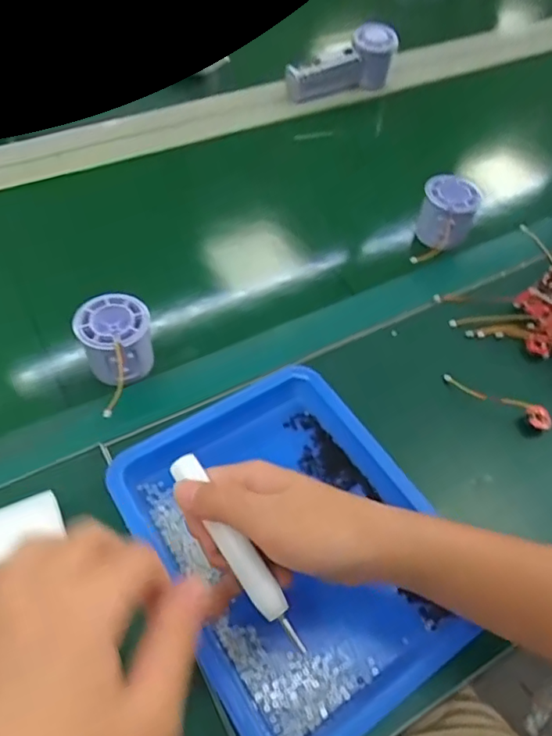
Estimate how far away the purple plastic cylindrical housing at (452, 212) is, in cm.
56.6
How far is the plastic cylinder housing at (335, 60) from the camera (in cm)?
73.6
